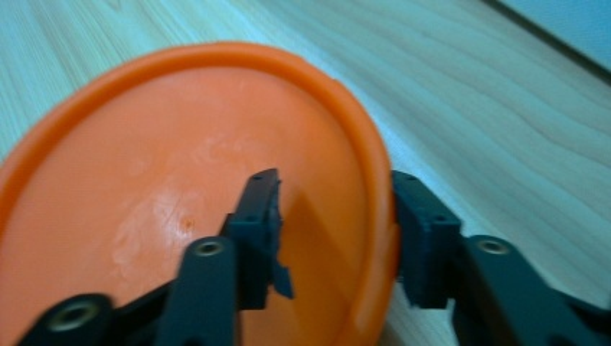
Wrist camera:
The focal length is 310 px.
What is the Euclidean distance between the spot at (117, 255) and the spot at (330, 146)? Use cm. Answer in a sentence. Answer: The actual distance between the spot at (117, 255) and the spot at (330, 146) is close to 8 centimetres.
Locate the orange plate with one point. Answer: (143, 179)
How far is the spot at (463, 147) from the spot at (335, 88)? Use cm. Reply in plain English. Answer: Straight-line distance, the spot at (463, 147) to the spot at (335, 88): 6 centimetres.
